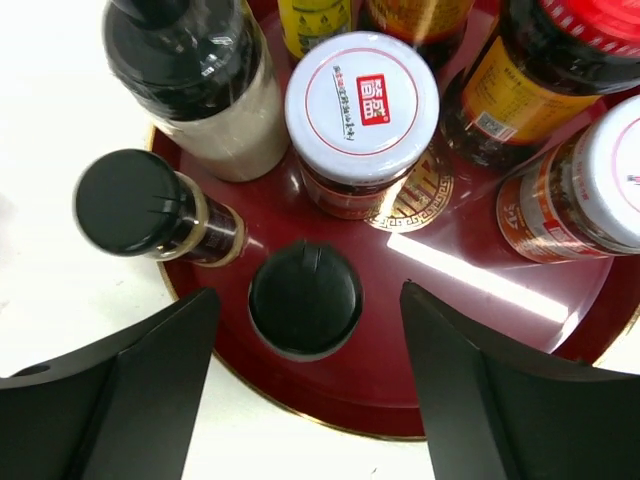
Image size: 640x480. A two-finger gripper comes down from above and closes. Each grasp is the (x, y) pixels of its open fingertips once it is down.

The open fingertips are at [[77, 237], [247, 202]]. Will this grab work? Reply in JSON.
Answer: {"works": true}

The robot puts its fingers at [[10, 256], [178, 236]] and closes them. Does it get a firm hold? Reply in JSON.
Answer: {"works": false, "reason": "finger_hits_object"}

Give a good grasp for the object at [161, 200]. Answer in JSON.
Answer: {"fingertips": [[131, 282], [190, 148]]}

